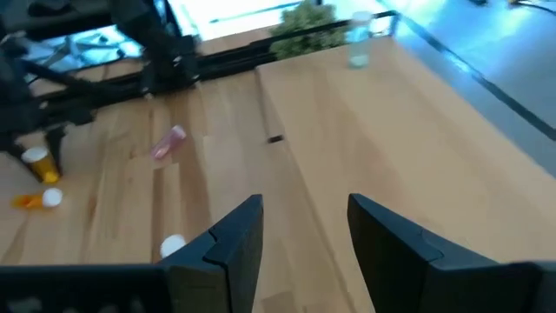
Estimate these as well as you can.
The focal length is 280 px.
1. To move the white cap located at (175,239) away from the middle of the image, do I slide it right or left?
Left.
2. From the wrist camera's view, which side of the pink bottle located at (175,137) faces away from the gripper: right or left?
Left.
